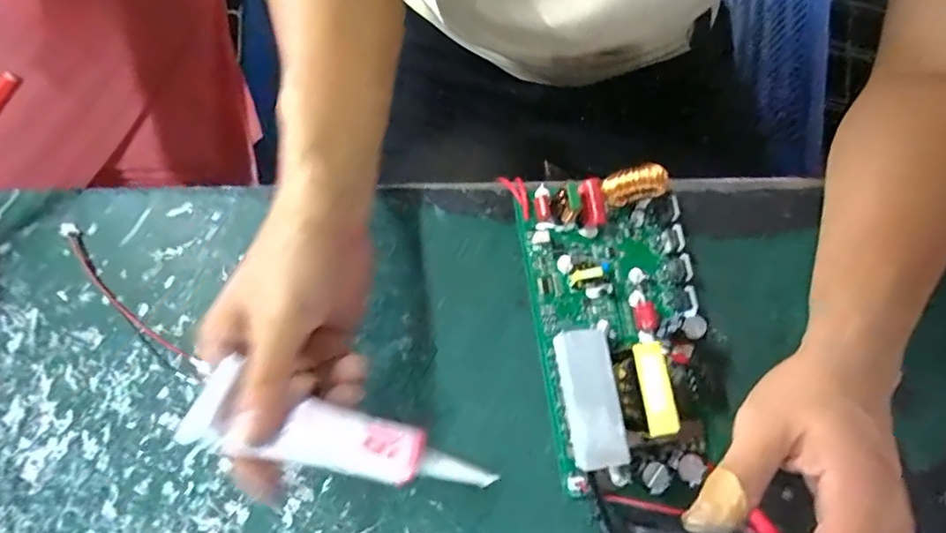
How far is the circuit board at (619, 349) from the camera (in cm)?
31.4
